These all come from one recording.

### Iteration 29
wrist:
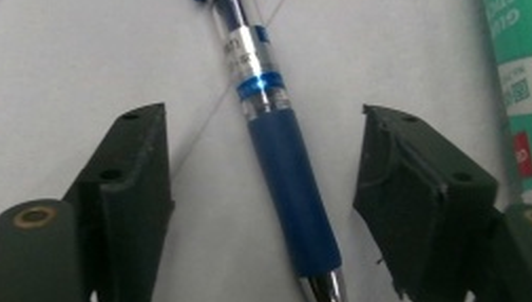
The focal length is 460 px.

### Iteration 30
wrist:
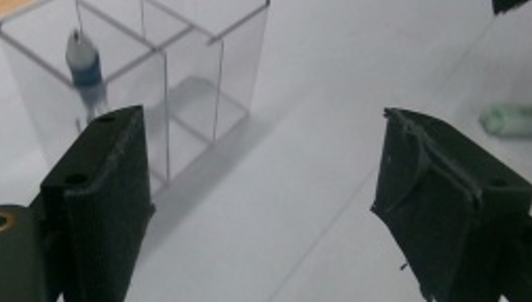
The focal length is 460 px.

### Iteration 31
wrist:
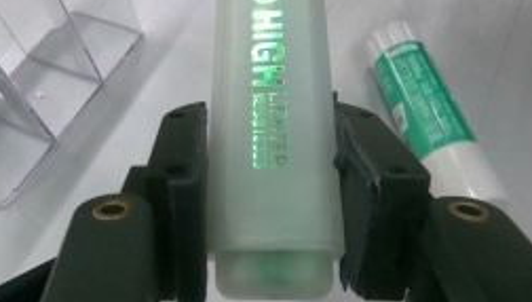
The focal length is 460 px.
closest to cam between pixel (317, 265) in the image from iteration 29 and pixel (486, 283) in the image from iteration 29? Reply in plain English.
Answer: Should be pixel (486, 283) in the image from iteration 29.

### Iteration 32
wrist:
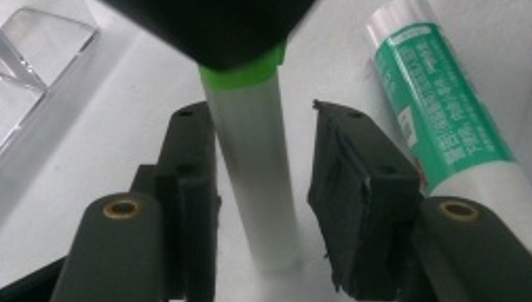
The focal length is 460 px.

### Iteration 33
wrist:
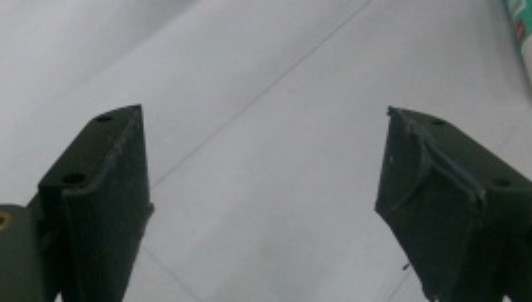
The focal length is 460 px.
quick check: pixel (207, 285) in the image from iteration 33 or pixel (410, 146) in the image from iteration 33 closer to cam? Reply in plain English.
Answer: Pixel (410, 146) in the image from iteration 33.
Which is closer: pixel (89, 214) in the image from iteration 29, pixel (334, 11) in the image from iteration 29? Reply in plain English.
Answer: I'd say pixel (89, 214) in the image from iteration 29.
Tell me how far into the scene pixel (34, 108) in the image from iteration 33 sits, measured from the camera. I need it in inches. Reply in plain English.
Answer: Around 7.5 inches.
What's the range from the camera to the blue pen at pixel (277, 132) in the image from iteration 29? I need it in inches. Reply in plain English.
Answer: I'd estimate 4.2 inches.
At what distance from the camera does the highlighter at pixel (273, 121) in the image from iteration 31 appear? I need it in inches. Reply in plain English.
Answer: Roughly 3.2 inches.
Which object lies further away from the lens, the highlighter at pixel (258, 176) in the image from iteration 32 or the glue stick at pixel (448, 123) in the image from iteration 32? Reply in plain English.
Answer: Farther: the glue stick
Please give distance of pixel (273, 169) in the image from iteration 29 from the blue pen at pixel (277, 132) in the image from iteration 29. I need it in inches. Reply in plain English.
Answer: I'd say 0.3 inches.
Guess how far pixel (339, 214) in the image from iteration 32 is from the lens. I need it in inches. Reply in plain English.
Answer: Depth: 3.6 inches.
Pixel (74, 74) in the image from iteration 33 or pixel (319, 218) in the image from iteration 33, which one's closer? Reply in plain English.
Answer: Pixel (319, 218) in the image from iteration 33 is in front.
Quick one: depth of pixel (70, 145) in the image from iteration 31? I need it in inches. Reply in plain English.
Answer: Around 8.7 inches.
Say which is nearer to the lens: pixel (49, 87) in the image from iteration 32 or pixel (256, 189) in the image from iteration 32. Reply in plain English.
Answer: That would be pixel (256, 189) in the image from iteration 32.
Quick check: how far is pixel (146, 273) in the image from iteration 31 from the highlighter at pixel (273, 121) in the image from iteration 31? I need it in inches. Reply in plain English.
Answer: They're about 1.4 inches apart.
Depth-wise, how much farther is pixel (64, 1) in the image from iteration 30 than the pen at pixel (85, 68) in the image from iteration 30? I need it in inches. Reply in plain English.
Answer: Around 2.0 inches deeper.
